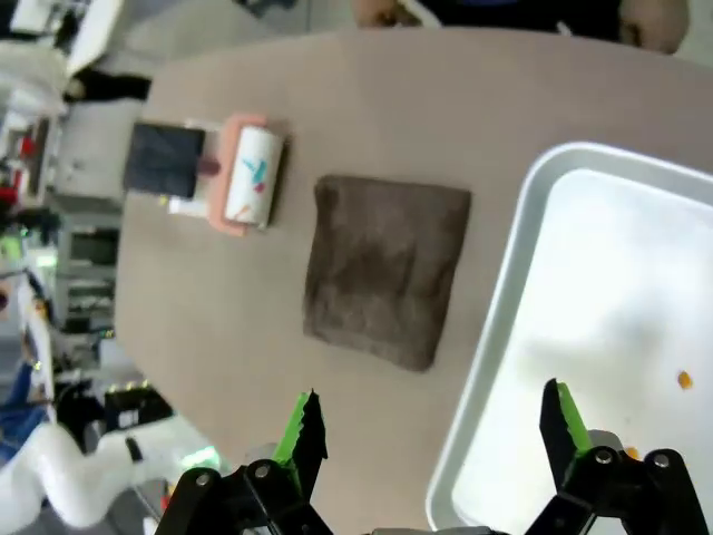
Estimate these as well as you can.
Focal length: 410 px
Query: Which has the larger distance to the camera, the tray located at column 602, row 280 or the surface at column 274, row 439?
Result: The surface at column 274, row 439 is further away.
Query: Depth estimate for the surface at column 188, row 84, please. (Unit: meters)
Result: Maybe 0.606 m.
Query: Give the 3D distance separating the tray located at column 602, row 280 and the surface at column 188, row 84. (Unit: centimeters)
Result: Straight line: 66.8 cm.
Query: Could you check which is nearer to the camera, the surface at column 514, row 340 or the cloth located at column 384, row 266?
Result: The surface at column 514, row 340.
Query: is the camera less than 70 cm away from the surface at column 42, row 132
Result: No
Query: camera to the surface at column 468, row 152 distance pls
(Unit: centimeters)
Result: That's 32.7 cm.
